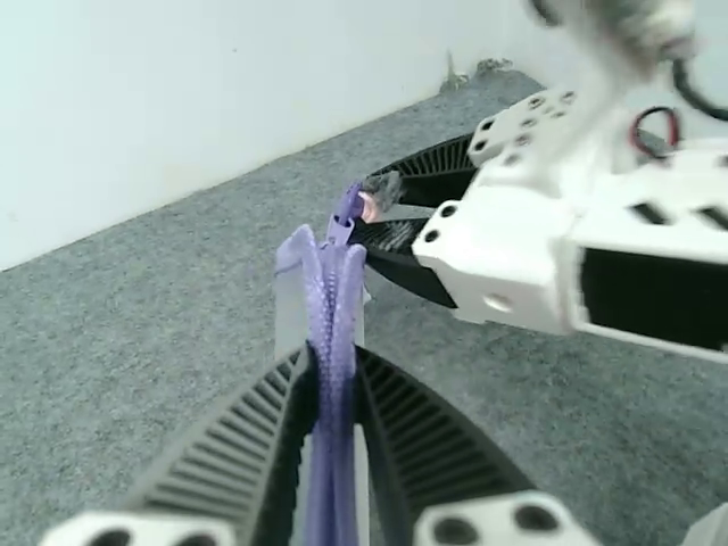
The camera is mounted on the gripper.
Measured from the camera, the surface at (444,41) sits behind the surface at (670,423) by 322 mm.
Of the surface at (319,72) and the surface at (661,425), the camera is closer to the surface at (661,425).
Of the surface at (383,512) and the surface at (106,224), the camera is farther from the surface at (106,224).
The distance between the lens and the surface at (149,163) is 507 mm.
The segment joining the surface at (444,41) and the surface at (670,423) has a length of 534 mm.
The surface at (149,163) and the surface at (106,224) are 75 mm apart.
